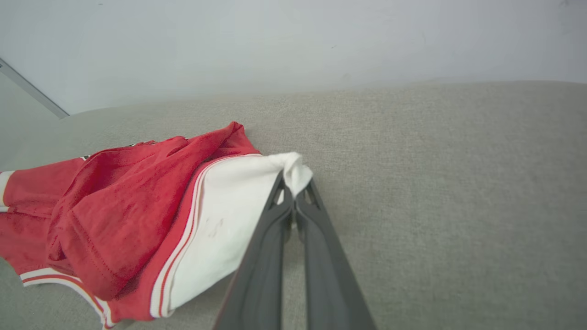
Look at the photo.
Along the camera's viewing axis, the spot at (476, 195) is 18 cm out.
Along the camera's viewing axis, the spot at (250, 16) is 42 cm out.
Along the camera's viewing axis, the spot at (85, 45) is 54 cm out.
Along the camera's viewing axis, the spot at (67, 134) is 42 cm out.
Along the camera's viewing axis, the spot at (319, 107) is 29 cm out.
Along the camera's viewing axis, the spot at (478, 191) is 18 cm out.
